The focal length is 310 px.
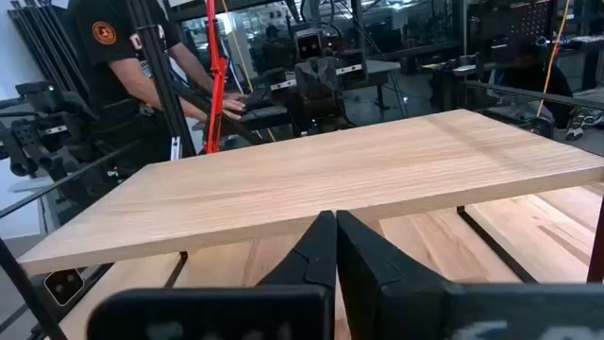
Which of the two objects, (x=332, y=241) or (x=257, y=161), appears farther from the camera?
(x=257, y=161)

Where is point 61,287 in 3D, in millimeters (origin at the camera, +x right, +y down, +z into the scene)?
(-307, 146, 381)

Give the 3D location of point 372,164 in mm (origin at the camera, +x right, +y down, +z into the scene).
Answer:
(55, -5, 256)

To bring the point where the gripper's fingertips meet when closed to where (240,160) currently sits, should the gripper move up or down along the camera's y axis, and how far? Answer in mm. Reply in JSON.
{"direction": "up", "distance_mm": 31}

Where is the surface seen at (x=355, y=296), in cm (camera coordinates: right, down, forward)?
(1.2, 3.2, 7.7)

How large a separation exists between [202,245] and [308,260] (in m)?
0.152

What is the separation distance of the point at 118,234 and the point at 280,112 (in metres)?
1.071

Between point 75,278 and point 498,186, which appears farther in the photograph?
point 75,278

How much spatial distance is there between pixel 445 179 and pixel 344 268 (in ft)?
0.491

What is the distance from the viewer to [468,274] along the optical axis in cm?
32.2

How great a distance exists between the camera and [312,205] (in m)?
0.209

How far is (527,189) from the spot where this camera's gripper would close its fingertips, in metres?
0.157

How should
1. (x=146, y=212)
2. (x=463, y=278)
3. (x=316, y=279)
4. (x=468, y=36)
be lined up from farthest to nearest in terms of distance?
(x=468, y=36)
(x=463, y=278)
(x=146, y=212)
(x=316, y=279)

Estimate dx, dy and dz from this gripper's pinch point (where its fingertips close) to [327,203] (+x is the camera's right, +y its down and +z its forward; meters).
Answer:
(0.004, 0.003, 0.098)

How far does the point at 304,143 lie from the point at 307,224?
0.556 ft

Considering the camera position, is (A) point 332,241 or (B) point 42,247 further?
(B) point 42,247

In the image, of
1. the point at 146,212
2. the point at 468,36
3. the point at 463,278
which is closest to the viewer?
the point at 146,212

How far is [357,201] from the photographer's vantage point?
20.3cm

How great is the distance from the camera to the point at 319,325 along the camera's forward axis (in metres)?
0.036

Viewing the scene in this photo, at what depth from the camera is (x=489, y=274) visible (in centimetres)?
31.7

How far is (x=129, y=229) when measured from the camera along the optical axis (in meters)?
0.223

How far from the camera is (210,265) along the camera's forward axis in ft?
1.355

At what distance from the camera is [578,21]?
7.344 ft

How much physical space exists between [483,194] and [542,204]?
299 millimetres

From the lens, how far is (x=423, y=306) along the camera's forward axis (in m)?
0.043

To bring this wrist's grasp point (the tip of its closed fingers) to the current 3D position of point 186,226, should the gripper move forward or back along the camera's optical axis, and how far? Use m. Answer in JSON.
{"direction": "forward", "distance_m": 0.104}

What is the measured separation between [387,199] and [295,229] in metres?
0.062
